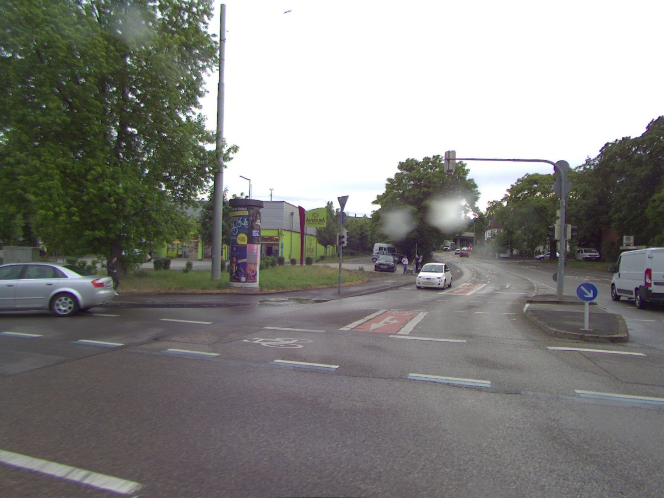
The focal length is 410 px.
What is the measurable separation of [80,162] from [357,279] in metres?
16.1

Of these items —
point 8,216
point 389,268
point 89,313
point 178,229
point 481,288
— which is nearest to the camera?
point 89,313

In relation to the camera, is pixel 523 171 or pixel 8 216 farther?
pixel 523 171

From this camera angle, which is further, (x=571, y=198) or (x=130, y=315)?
(x=571, y=198)

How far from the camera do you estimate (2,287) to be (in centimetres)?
1025

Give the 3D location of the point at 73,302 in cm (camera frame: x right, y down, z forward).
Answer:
(-694, 137, 1075)

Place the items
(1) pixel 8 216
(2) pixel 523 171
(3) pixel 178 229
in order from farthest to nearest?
(2) pixel 523 171 → (1) pixel 8 216 → (3) pixel 178 229

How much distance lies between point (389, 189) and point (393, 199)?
2382mm

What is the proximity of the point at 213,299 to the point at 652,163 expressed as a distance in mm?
41299

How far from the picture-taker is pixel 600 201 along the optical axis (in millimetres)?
46264

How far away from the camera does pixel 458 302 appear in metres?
15.8

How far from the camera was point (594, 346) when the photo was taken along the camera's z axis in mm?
7424

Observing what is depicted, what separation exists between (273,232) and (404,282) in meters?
29.1

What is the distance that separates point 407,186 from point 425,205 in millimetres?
3139

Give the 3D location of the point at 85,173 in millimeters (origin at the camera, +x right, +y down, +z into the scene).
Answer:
(-10687, -3146, 17396)

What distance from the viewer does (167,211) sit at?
19.8 meters

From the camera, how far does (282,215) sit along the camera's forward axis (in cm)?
5222

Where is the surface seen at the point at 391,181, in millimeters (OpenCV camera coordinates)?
(7895, -8558, 54220)

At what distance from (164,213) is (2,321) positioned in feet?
31.4

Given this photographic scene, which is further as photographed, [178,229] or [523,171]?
[523,171]

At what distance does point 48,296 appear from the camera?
10556 millimetres

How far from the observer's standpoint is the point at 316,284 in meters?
21.8

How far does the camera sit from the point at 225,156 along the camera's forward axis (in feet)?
71.0
